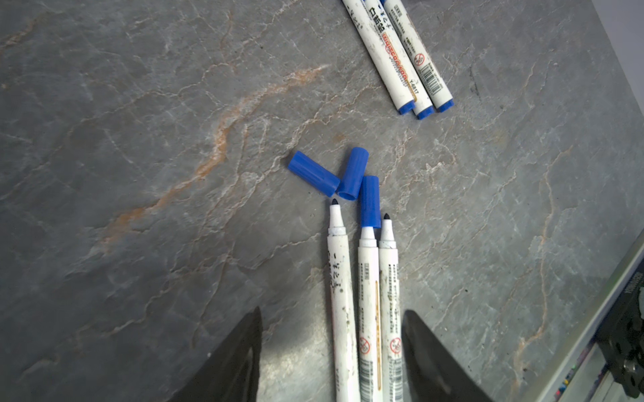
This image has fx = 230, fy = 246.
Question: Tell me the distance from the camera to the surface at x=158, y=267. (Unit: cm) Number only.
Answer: 12.1

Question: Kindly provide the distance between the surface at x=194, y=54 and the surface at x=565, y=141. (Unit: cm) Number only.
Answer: 38.9

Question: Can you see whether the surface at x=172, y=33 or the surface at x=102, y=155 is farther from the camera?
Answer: surface at x=172, y=33

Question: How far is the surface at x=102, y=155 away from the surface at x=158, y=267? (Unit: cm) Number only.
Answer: 6.3

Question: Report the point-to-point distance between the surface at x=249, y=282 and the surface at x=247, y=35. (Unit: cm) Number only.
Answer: 15.4

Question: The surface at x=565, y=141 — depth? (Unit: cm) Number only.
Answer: 26.9

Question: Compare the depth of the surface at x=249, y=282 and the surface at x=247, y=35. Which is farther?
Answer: surface at x=247, y=35

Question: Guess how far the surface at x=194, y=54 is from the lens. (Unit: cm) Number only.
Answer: 14.4

